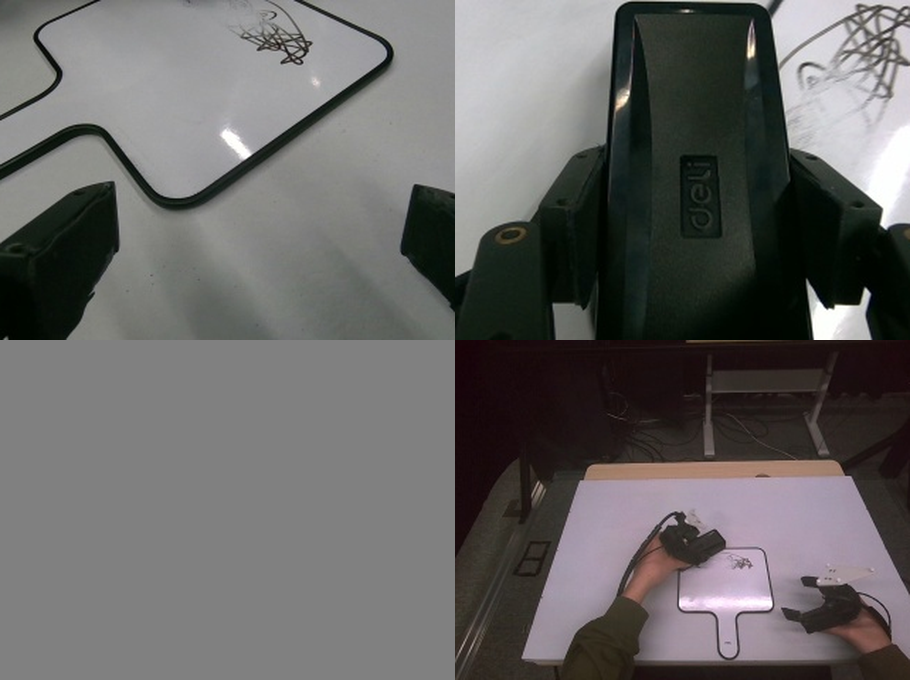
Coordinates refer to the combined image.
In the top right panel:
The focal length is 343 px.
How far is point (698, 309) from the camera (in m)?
0.069
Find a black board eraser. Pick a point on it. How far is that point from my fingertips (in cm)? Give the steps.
Where the fingertips would meet: pixel (692, 173), depth ≈ 11.4 cm
Black board eraser: pixel (695, 167), depth ≈ 7.9 cm
Forward = object depth - fingertip depth = 7.9 - 11.4 = -3.5 cm
Right of the fingertips ≈ -0.2 cm
Down from the fingertips ≈ -0.4 cm
Straight-line distance = sqrt(forward^2 + right^2 + down^2) = sqrt((-3.5)^2 + (-0.2)^2 + (-0.4)^2) = 3.5 cm
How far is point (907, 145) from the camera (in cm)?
12.3
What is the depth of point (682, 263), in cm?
7.2
